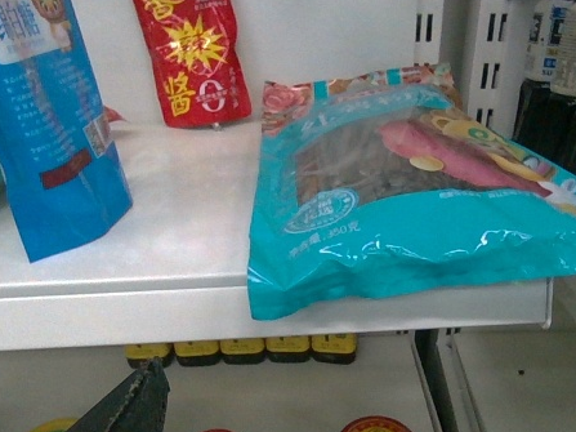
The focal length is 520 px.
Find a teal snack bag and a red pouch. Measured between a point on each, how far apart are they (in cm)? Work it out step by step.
Teal snack bag: at (422, 191), depth ≈ 28.0 cm
Red pouch: at (187, 48), depth ≈ 52.3 cm
Offset in the image plane ≈ 26.5 cm
Depth offset = 52.3 - 28.0 = 24.3 cm
Distance = √(offset in the image plane² + depth offset²) = √(26.5² + 24.3²) = 36.0 cm
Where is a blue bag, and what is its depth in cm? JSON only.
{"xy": [30, 88], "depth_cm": 27.0}
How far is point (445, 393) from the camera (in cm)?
67.6
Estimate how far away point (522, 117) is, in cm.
55.3
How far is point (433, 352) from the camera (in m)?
0.741
